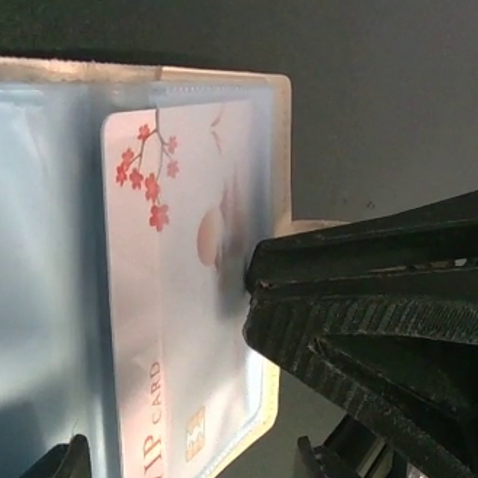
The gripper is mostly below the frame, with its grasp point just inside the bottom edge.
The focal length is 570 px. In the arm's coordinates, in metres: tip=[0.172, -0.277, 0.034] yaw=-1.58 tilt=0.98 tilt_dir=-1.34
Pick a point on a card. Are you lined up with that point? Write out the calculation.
Card: pixel (185, 167)
Where the gripper would land if it went straight down: (89, 432)
Error right in the image ≈ 0.027 m
Error up in the image ≈ 0.049 m
Image right, in the arm's axes = (cos(yaw), sin(yaw)) = (cos(-1.58), sin(-1.58)) = (-0.009, -1.000)
Image up, in the arm's axes = (-sin(yaw), cos(yaw)) = (1.000, -0.009)
Move = error right × image right + error up × image up = 0.027 × (-0.009, -1.000) + 0.049 × (1.000, -0.009) = (0.049, -0.027) m
New position = tip + move = (0.172, -0.277) + (0.049, -0.027) = (0.221, -0.304) m
Distance to move = √(0.049² + (-0.027)²) = 0.056 m
Lined up (within 0.02 m)? 0.056 ≥ 0.02, so no
